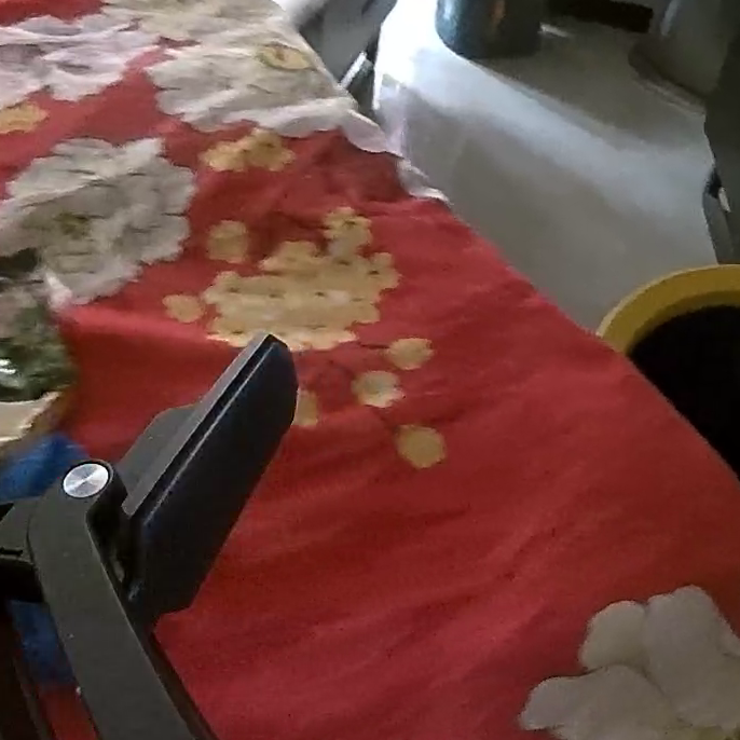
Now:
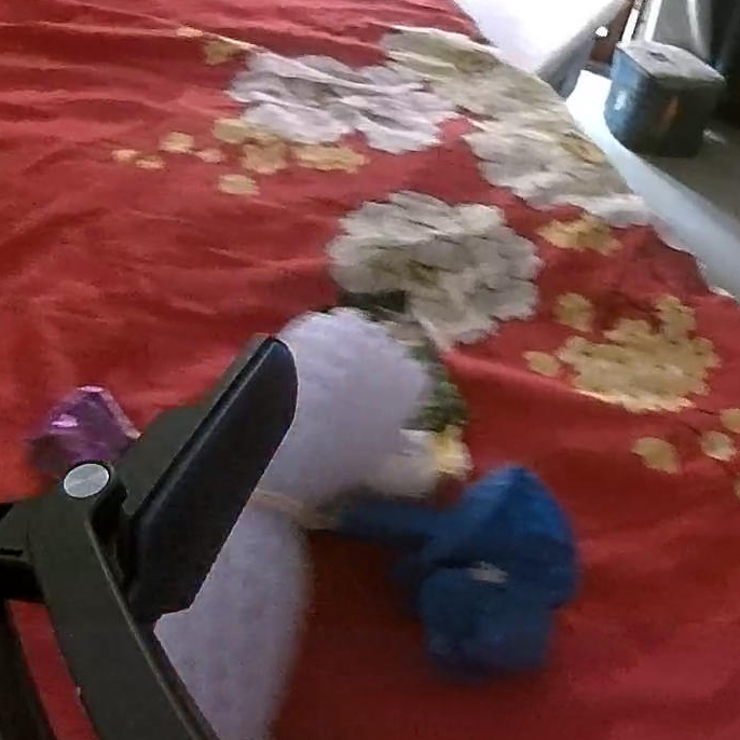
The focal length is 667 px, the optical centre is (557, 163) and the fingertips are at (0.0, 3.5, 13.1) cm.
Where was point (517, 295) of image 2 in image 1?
[167, 232]
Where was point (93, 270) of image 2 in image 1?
out of view
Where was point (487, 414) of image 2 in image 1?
[97, 375]
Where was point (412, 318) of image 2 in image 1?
[39, 276]
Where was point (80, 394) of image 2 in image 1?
out of view
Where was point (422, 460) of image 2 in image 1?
out of view
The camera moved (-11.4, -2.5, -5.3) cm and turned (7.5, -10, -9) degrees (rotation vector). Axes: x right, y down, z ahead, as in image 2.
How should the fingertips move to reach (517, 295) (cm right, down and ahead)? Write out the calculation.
In image 1: (167, 232)
Lens distortion: too large to triangulate
Depth by eye ~ 33.8 cm
Right of the camera = (x - centre x) * depth / focal length = (517 - 557) * 33.8 / 667 = -2.0 cm
Down from the camera = (y - centre y) * depth / focal length = (295 - 163) * 33.8 / 667 = 6.7 cm
Offset = (right, down, depth) - fingertips = (-2.0, 6.7, 33.8) - (0.0, 3.5, 13.1) = (-2.0, 3.2, 20.7) cm
Would the fingertips close on that exact spot? no
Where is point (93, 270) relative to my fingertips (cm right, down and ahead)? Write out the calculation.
In image 1: out of view, so can't triangulate
Depth by eye ~ 25.2 cm
Right of the camera ~ -21.6 cm
Down from the camera ~ 5.0 cm
Offset = (right, down, depth) - fingertips = (-21.6, 5.0, 25.2) - (0.0, 3.5, 13.1) = (-21.6, 1.5, 12.1) cm
Would the fingertips close on that exact spot? no
